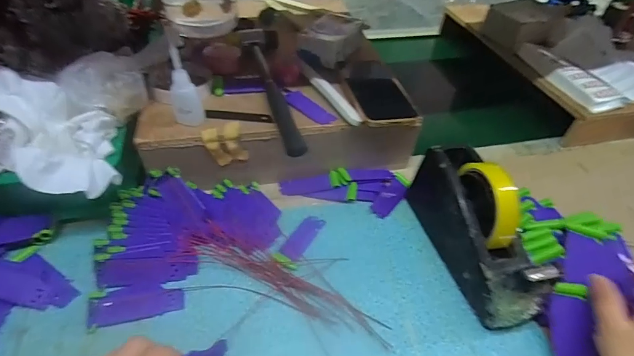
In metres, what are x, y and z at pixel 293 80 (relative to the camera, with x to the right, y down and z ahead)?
(-0.033, -0.138, 0.507)

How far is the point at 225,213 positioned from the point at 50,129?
204 millimetres

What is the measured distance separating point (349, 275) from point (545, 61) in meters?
0.537

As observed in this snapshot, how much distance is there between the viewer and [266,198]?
1.526 feet

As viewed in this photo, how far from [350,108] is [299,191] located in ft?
0.420

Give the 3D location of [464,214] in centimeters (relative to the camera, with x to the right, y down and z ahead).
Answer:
(15.5, 3.8, 38.2)

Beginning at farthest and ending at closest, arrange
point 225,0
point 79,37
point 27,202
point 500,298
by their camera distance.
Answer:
point 225,0, point 79,37, point 27,202, point 500,298

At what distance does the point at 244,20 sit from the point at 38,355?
1.808 ft

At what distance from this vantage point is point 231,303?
37.0 centimetres

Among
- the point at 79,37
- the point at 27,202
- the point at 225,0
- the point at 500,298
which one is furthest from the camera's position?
the point at 225,0

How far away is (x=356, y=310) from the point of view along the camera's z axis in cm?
37.1

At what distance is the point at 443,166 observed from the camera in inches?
15.99

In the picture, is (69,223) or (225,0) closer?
(69,223)

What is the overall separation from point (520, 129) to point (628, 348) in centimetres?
56.6

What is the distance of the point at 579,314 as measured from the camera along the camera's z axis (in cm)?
35.0

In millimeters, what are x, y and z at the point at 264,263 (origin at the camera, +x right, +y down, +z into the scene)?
(-59, 95, 402)

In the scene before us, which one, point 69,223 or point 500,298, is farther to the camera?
point 69,223

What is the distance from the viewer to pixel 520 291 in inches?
12.74

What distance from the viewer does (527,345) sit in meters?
0.360

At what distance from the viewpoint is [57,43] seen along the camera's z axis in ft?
1.554

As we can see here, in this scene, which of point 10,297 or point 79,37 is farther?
point 79,37

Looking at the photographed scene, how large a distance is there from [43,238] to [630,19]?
105.2 centimetres

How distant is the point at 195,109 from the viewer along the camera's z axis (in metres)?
0.418
